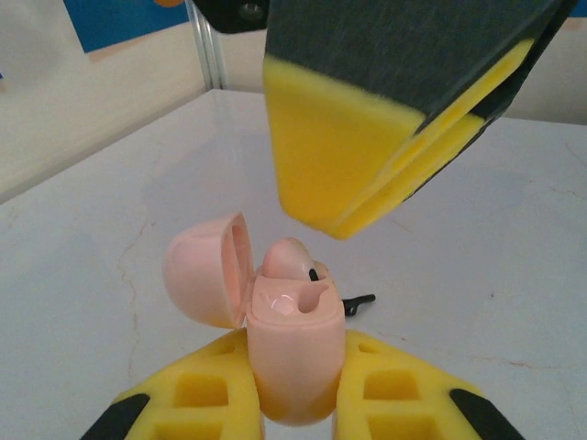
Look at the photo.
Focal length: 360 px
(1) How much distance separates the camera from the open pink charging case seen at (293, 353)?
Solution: Somewhere near 0.065 m.
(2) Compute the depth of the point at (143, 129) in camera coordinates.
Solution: The depth is 0.619 m.
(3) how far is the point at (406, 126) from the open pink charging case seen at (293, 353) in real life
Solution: That's roughly 0.046 m.
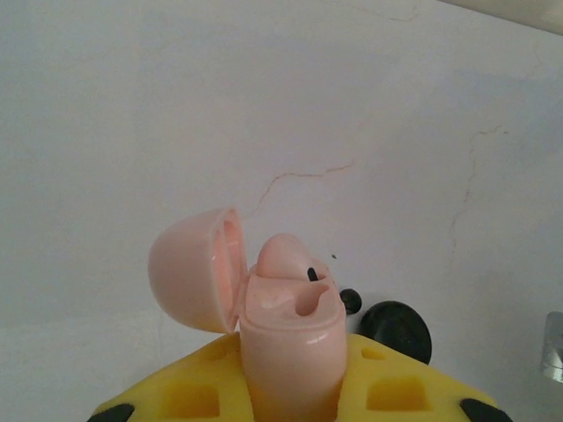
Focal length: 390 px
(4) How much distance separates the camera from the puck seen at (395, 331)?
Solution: Somewhere near 0.238 m.
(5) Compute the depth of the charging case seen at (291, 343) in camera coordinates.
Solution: The depth is 0.064 m.
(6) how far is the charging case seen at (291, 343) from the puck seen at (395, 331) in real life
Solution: That's roughly 0.194 m.
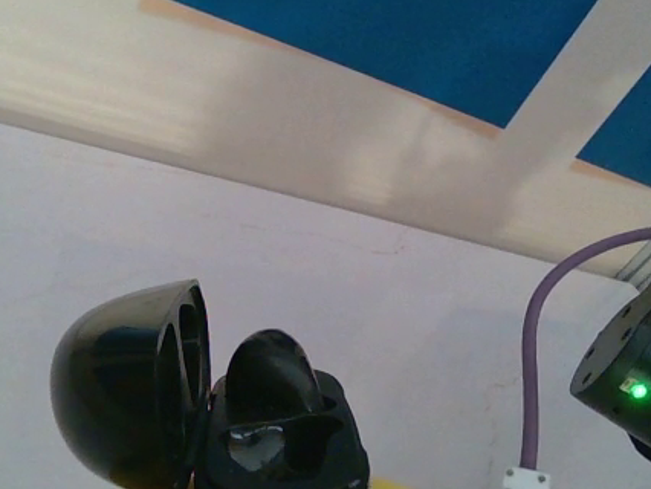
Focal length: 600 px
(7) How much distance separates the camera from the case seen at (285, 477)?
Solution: Somewhere near 0.065 m.
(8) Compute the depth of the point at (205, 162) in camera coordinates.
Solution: The depth is 0.586 m.
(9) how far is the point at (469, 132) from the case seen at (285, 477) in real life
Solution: That's roughly 0.649 m.
